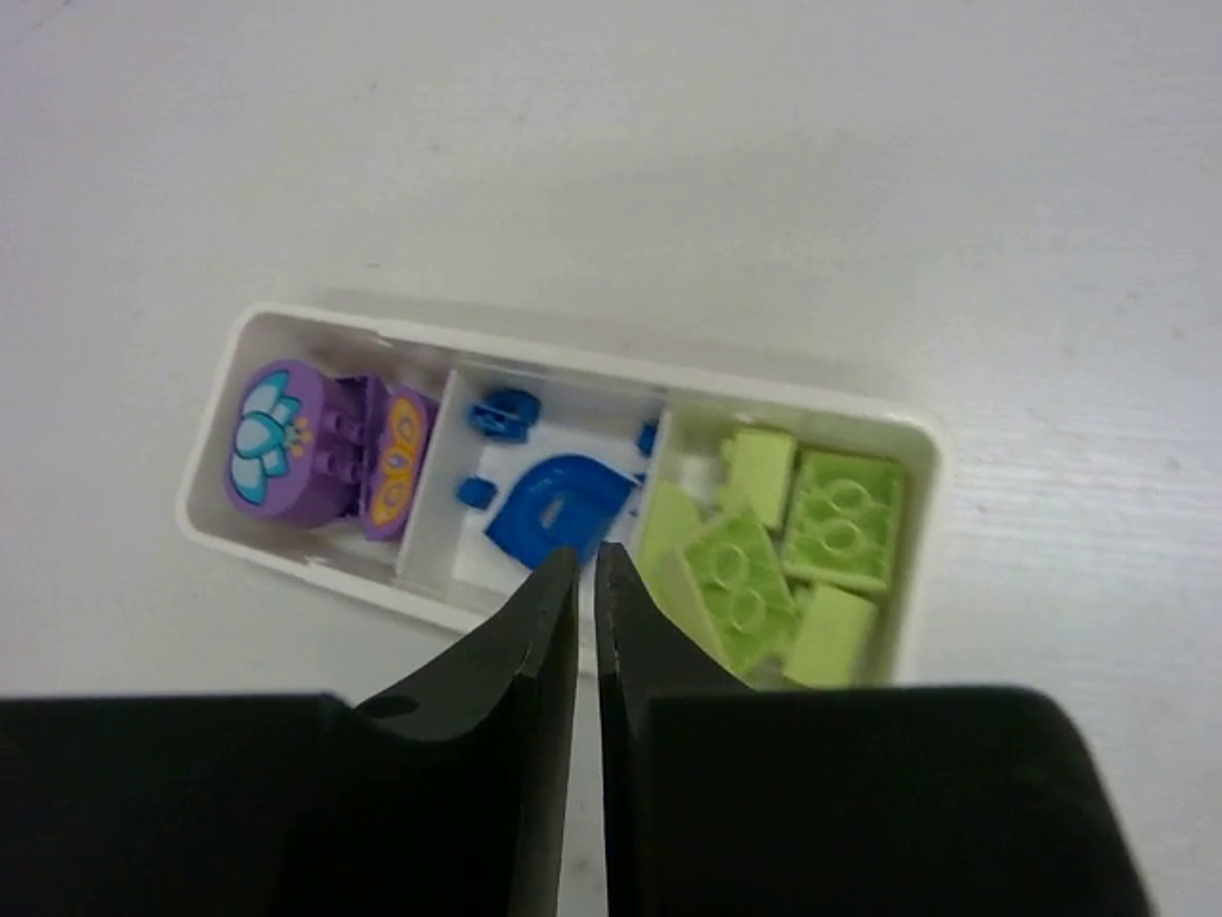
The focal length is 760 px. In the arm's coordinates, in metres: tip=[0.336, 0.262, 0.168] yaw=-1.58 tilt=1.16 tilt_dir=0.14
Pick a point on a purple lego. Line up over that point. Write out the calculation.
Purple lego: at (329, 447)
Going straight down, the gripper lands at: (682, 595)
Gap right in the picture ~ -0.142 m
Gap up in the picture ~ 0.063 m
Picture right, in the arm's axes = (cos(yaw), sin(yaw)) = (cos(-1.58), sin(-1.58)) = (-0.009, -1.000)
Picture up, in the arm's axes = (-sin(yaw), cos(yaw)) = (1.000, -0.009)
Move = gap right * picture right + gap up * picture up = -0.142 * (-0.009, -1.000) + 0.063 * (1.000, -0.009) = (0.064, 0.141) m
Target = tip + move = (0.336, 0.262) + (0.064, 0.141) = (0.400, 0.403) m
Distance to move = sqrt(0.064**2 + 0.141**2) = 0.155 m
Lined up before the move (within 0.02 m)? 0.155 >= 0.02, so no
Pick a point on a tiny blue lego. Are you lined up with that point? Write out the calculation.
Tiny blue lego: at (506, 411)
Going straight down, the gripper lands at: (682, 595)
Gap right in the picture ~ -0.080 m
Gap up in the picture ~ 0.079 m
Picture right, in the arm's axes = (cos(yaw), sin(yaw)) = (cos(-1.58), sin(-1.58)) = (-0.009, -1.000)
Picture up, in the arm's axes = (-sin(yaw), cos(yaw)) = (1.000, -0.009)
Move = gap right * picture right + gap up * picture up = -0.080 * (-0.009, -1.000) + 0.079 * (1.000, -0.009) = (0.080, 0.079) m
Target = tip + move = (0.336, 0.262) + (0.080, 0.079) = (0.416, 0.341) m
Distance to move = sqrt(0.080**2 + 0.079**2) = 0.112 m
Lined up (within 0.02 m)? 0.112 >= 0.02, so no
